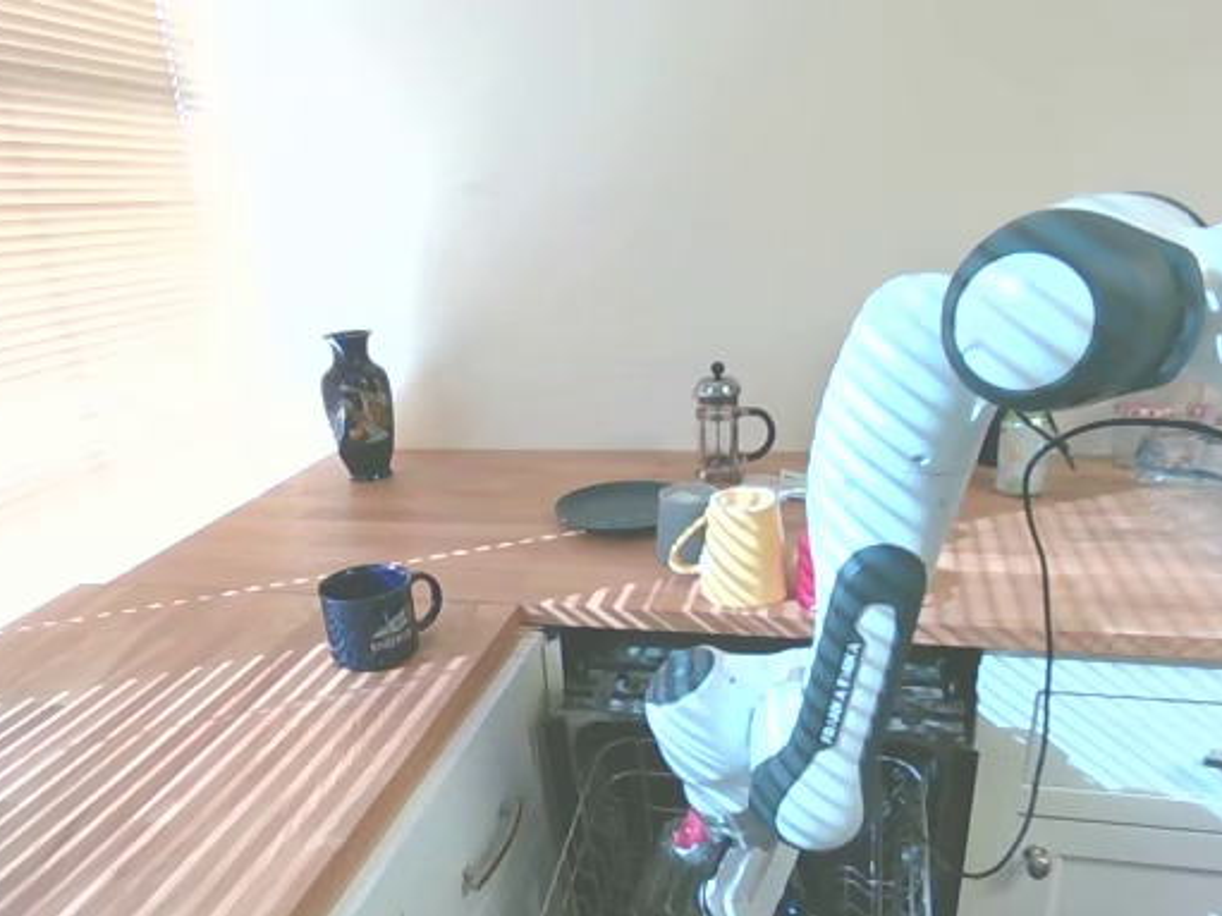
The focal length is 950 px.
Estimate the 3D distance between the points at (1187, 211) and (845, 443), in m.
0.229
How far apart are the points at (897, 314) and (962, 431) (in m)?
0.086
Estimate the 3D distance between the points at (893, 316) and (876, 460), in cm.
9.0
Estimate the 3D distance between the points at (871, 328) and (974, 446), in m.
0.105
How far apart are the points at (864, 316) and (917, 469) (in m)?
0.104
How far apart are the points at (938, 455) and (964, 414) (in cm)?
2.9
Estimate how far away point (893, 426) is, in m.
0.602
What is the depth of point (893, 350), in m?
0.588
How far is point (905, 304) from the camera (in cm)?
58.5
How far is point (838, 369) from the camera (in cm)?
62.9
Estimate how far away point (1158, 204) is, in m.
0.522
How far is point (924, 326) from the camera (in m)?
0.577
